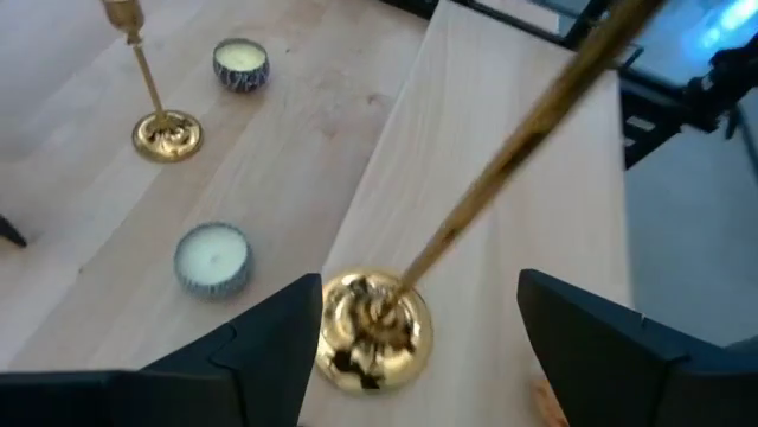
Operator: i need to know: does the wooden board at pixel <548, 229> go farther from the camera or closer to the camera when it's moved to the gold candlestick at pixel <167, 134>?
Robot: farther
Operator: are your jaws right of the white tealight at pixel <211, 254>?
Robot: yep
Operator: vertically in the picture, does the gold candlestick go down or up to reach the white tealight?
Robot: down
Operator: What lateral direction should the gripper take to retreat from the wooden board at pixel <548, 229>?
Robot: left
Operator: Is the gold candlestick to be moved right or left in the image to line up with the gripper, which stays still?
Robot: right
